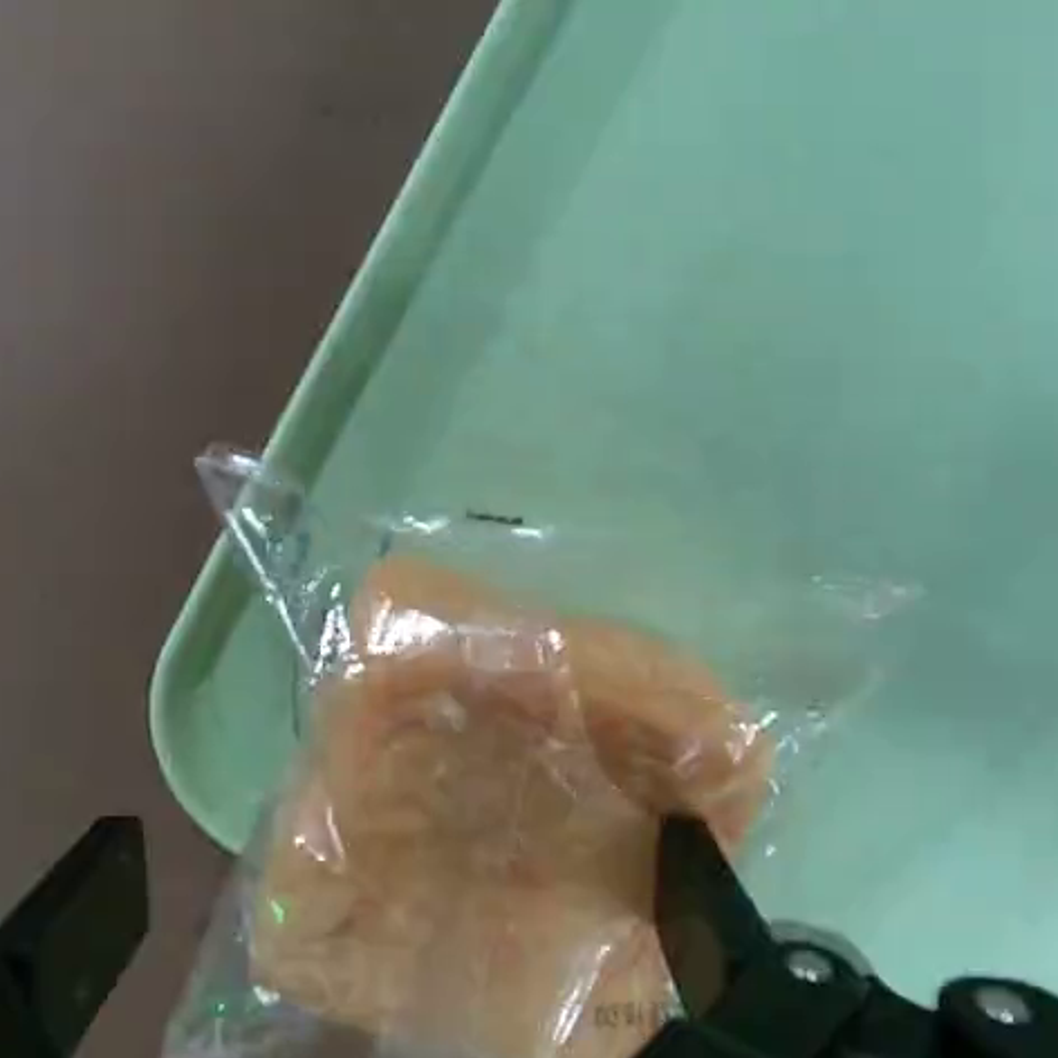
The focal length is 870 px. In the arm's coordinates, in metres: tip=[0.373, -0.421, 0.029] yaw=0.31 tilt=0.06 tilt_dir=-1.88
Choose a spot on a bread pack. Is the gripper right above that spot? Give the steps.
Bread pack: at (494, 841)
Spot straight below the gripper: (406, 832)
Error right in the image ≈ 0.016 m
Error up in the image ≈ 0.005 m
Image right, in the arm's axes = (cos(yaw), sin(yaw)) = (cos(0.31), sin(0.31)) = (0.952, 0.305)
Image up, in the arm's axes = (-sin(yaw), cos(yaw)) = (-0.305, 0.952)
Move = error right × image right + error up × image up = 0.016 × (0.952, 0.305) + 0.005 × (-0.305, 0.952) = (0.014, 0.010) m
Target = tip + move = (0.373, -0.421) + (0.014, 0.010) = (0.387, -0.411) m
Length of the move = √(0.014² + 0.010²) = 0.017 m
Lined up (within 0.02 m)? 0.017 < 0.02, so yes
